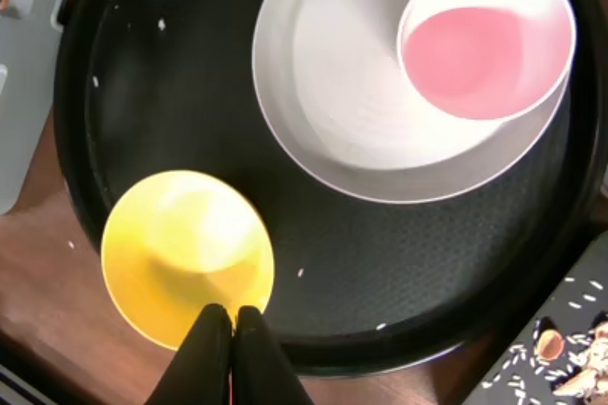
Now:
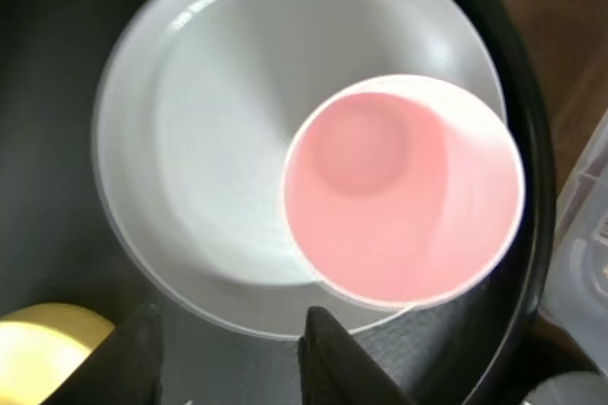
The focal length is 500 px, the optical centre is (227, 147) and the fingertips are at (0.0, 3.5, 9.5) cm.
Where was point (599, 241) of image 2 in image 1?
out of view
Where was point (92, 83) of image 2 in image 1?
[252, 16]
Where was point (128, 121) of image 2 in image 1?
[274, 38]
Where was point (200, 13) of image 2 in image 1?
out of view
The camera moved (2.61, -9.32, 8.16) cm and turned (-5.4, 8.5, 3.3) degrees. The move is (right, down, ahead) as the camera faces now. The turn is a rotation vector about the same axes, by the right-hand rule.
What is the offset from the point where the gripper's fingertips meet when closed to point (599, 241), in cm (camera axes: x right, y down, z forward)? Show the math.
Match in image 1: out of view, so can't triangulate
Depth ≈ 20.7 cm
Right of the camera ≈ 15.6 cm
Down from the camera ≈ 3.9 cm
Offset = (right, down, depth) − fingertips = (15.6, 3.9, 20.7) − (0.0, 3.5, 9.5) = (15.6, 0.4, 11.2) cm
Between the fingers? no
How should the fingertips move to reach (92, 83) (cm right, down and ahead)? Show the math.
Match in image 1: (252, 16)
Lens distortion: small
Without the rotation = (252, 16) rotated by (5.4, -8.5, -3.3) degrees = (168, -36)
Shift in y = -36 − 83 = -119 px
Pixels from centre = -36 − 147 = -183 px
Depth = (focal length × move down − pixels from centre × move ahead) / shift = (500 × (-9.32) − (-183) × 8.16) / (-119) = (-4660 − (-1493.28)) / (-119) = -3166.72 / (-119) = 26.6 cm
Right of the camera = (x − centre x) × depth / focal length = (92 − 227) × 26.6 / 500 = -7.2 cm
Down from the camera = (y − centre y) × depth / focal length = (83 − 147) × 26.6 / 500 = -3.4 cm
Offset = (right, down, depth) − fingertips = (-7.2, -3.4, 26.6) − (0.0, 3.5, 9.5) = (-7.2, -6.9, 17.1) cm
Between the fingers? no
